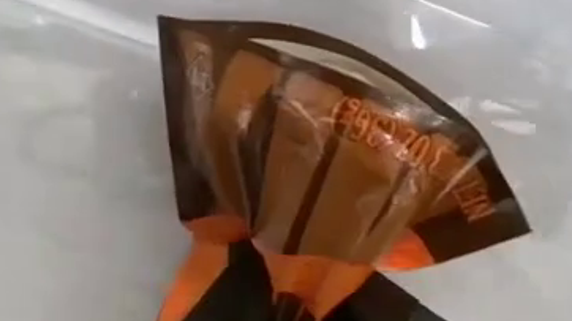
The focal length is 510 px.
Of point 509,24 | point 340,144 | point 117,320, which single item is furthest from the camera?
point 117,320

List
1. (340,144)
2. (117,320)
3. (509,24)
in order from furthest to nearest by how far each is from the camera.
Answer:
(117,320)
(509,24)
(340,144)

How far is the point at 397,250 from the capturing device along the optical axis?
92 mm

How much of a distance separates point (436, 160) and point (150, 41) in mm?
65

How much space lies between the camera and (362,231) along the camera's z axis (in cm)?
8.3

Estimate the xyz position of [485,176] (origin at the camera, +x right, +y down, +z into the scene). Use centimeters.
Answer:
(3.4, 0.3, 8.9)

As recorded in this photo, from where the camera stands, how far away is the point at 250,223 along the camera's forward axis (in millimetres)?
88

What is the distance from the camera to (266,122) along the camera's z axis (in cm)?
8.4

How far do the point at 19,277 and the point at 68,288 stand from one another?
14 millimetres

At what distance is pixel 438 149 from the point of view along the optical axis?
0.277 ft

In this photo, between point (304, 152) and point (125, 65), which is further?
point (125, 65)

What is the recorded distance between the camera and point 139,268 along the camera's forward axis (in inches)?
5.04

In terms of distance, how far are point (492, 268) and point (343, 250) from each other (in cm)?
5.8

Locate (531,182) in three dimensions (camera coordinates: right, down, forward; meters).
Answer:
(0.054, 0.005, 0.118)

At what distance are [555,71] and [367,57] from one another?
4.6 centimetres

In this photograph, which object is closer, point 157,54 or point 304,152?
point 304,152

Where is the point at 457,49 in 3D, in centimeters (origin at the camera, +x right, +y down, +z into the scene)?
(3.5, -2.3, 11.0)

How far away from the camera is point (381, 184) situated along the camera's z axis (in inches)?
3.22

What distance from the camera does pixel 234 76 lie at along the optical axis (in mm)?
87

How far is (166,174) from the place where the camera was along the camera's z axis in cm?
12.0

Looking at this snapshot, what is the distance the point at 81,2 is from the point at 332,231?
0.074 meters

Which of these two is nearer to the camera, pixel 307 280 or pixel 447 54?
pixel 307 280

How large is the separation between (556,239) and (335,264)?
0.066 m
